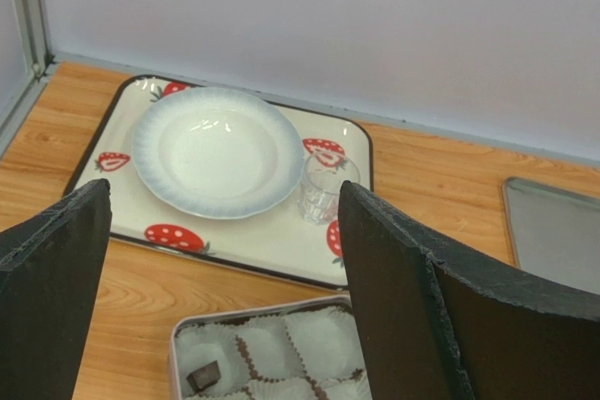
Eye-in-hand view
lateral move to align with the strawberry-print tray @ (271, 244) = right: 5.0 centimeters
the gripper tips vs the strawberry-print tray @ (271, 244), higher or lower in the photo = higher
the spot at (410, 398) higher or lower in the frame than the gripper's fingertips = lower
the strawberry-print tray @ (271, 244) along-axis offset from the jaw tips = 18.1 centimeters
